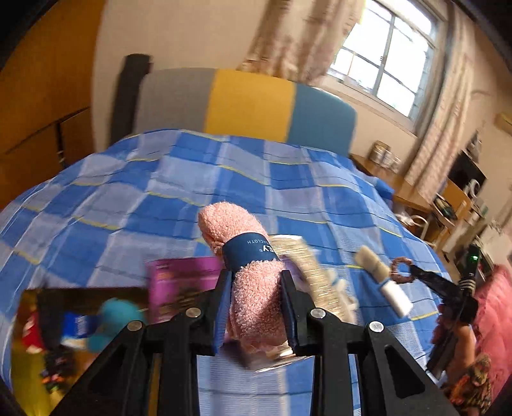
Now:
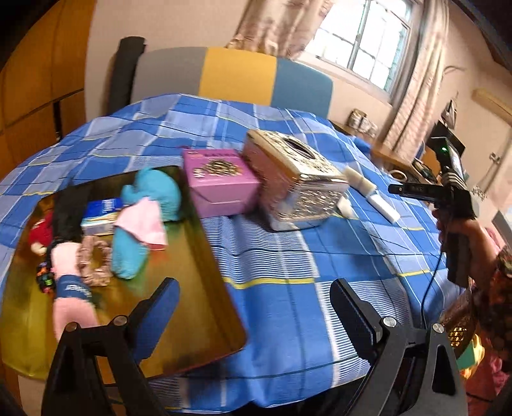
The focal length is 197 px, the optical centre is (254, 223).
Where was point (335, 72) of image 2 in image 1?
[358, 98]
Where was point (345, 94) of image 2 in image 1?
[367, 124]
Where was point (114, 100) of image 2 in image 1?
[117, 127]
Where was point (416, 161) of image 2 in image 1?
[438, 197]
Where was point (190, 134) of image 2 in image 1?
[185, 192]
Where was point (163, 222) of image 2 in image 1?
hidden
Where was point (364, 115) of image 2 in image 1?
[387, 148]
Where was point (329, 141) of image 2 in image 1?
[347, 198]
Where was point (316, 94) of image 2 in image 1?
[337, 128]
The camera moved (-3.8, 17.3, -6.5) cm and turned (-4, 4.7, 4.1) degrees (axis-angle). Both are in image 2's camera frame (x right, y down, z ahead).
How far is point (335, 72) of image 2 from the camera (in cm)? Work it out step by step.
Match in image 1: (358, 98)
Lens distortion: too large to triangulate
Depth ≈ 108.7 cm
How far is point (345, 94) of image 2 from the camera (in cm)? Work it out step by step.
Match in image 1: (367, 124)
Lens distortion: too large to triangulate
Depth ≈ 117.5 cm
